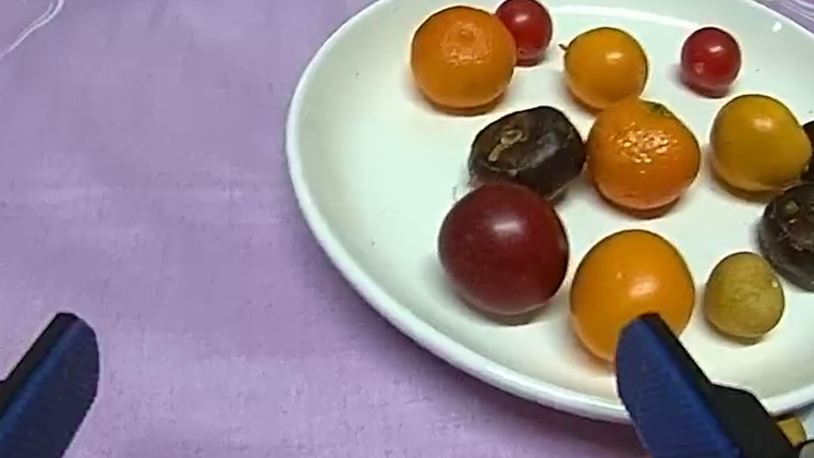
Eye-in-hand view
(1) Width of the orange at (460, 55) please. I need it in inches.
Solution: 1.7 in or so.
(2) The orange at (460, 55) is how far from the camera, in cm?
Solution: The orange at (460, 55) sits about 26.7 cm away.
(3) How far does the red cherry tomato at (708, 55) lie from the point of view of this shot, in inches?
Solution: It's roughly 10.6 in from the lens.
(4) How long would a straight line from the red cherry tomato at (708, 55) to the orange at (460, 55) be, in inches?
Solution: It comes to 4.6 in.
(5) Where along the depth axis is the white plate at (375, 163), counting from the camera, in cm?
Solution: The camera is 25.5 cm from the white plate at (375, 163).
